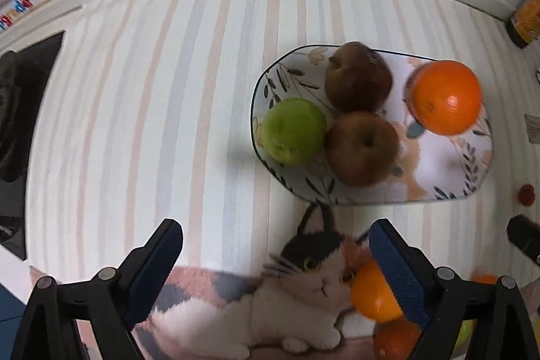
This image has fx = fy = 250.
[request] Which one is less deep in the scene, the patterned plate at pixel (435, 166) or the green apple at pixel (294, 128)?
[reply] The green apple.
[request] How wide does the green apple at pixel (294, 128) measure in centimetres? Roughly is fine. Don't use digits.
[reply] Five centimetres.
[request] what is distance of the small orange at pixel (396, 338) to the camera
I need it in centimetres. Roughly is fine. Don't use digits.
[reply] Sixteen centimetres.
